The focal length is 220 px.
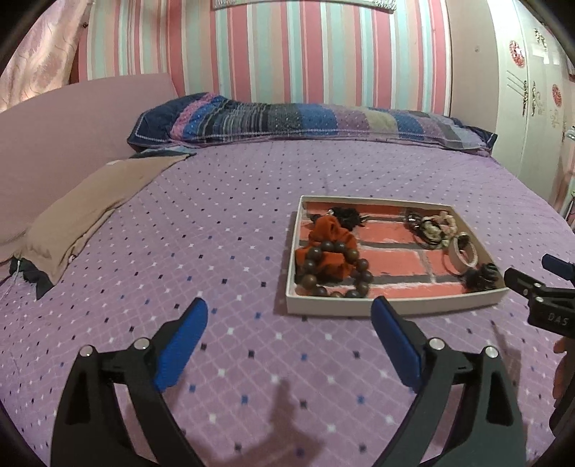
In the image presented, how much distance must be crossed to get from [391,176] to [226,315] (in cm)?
56.4

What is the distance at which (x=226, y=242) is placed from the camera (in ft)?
1.20

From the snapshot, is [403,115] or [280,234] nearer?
[280,234]

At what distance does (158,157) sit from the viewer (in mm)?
785

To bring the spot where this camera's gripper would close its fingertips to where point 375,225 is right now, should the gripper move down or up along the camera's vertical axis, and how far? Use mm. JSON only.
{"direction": "up", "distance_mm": 53}

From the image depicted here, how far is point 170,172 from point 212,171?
0.601 ft

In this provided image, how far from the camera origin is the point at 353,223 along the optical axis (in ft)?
1.25

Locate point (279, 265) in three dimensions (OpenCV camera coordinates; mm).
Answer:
(-12, 43, 318)

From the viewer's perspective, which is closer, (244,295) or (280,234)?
(244,295)

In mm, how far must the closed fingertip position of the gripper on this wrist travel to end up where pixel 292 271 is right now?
143

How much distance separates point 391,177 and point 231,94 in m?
1.43

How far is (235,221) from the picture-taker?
421 millimetres

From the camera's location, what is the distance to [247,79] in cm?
133.1

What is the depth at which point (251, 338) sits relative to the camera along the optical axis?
221 millimetres

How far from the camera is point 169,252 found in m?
0.34

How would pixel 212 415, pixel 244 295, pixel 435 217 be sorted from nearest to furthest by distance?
pixel 212 415 < pixel 244 295 < pixel 435 217

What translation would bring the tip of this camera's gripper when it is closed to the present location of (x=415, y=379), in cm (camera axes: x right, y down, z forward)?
(4.5, 1.6, -7.5)

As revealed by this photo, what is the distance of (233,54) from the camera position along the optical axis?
1199 millimetres

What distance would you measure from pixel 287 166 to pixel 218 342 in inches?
22.26

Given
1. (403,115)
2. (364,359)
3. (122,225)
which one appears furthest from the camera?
(403,115)

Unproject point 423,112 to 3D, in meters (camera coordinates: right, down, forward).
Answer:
(0.962, -0.874, 1.182)

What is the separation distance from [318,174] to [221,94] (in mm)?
1348

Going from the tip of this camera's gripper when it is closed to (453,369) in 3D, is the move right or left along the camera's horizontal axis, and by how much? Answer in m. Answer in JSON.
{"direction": "right", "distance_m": 0.056}

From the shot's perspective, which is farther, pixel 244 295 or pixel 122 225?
pixel 122 225

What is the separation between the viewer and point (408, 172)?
61.6 cm

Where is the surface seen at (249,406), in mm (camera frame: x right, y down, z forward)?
(-36, 158, 158)

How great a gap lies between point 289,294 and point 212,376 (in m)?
0.12
